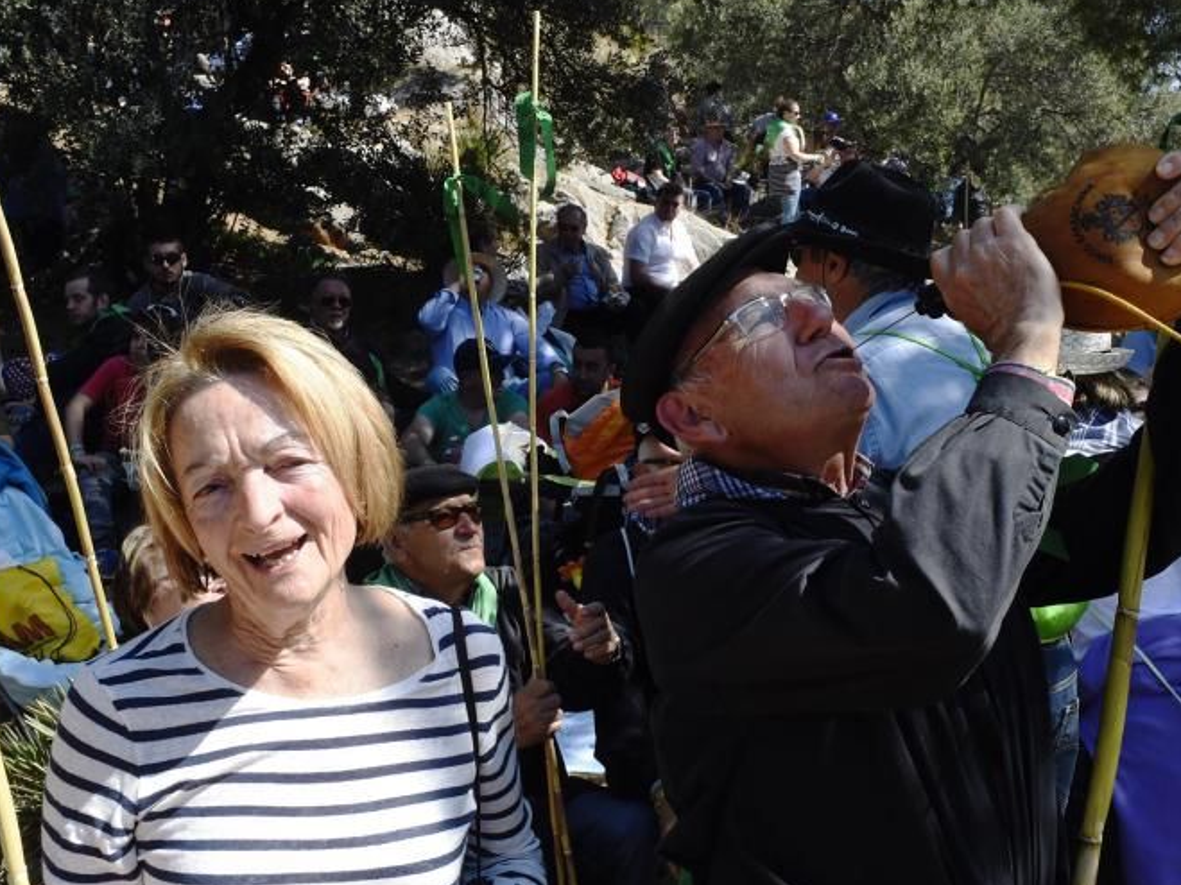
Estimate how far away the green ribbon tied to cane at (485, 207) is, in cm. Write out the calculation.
Edges: (460, 172), (460, 271)
Physical size ≈ 25.8 cm
Size in the image = 271 - 172 = 99 px
Focal length ≈ 1330 px
Depth = focal length × physical size / size in the image = 1330 × 25.8 / 99 = 346.6 cm
